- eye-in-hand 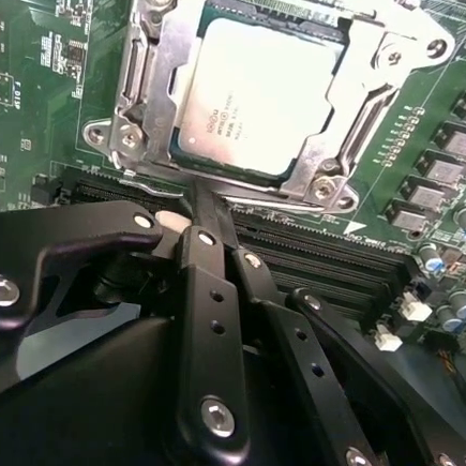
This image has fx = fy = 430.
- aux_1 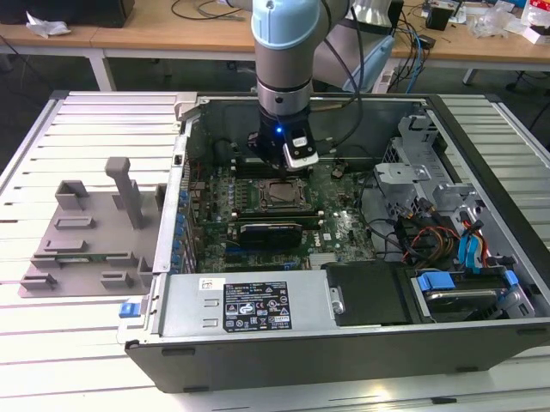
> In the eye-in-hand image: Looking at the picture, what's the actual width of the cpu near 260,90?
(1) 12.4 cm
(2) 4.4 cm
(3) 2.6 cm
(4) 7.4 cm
2
